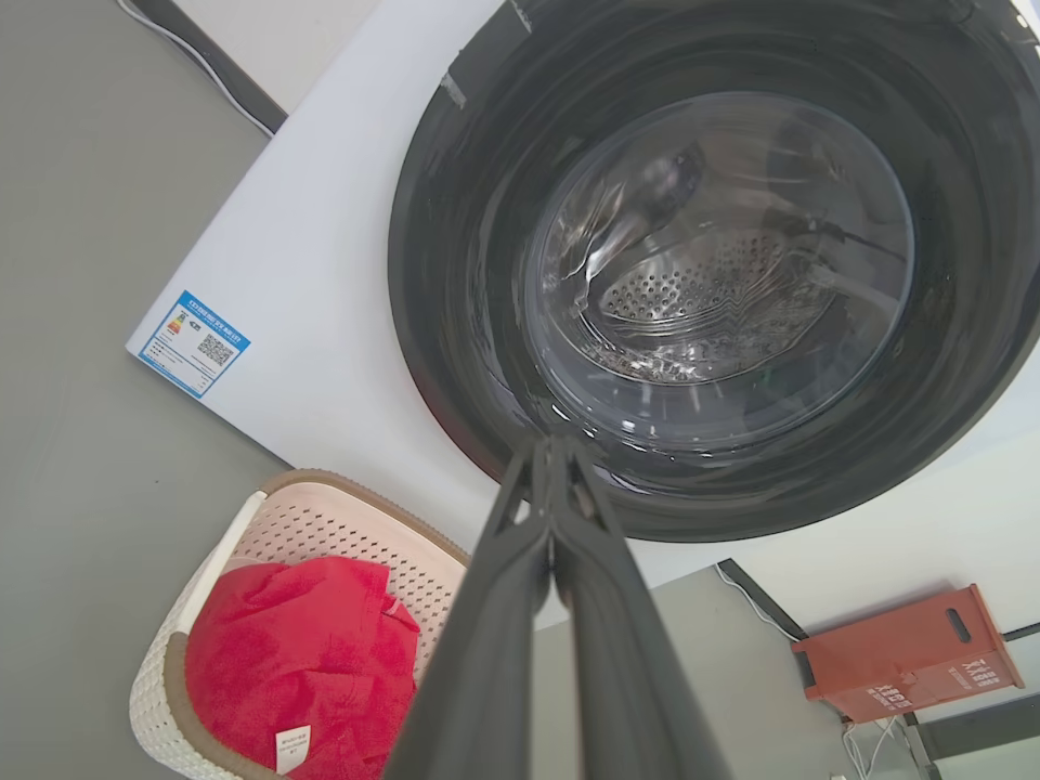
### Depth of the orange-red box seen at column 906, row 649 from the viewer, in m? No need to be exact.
1.28 m

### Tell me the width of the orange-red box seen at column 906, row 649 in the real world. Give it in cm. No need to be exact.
26 cm

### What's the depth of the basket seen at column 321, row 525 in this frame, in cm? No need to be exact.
47 cm

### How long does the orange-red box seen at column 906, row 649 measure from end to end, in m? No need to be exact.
0.48 m

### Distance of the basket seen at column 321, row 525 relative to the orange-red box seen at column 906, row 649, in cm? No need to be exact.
146 cm

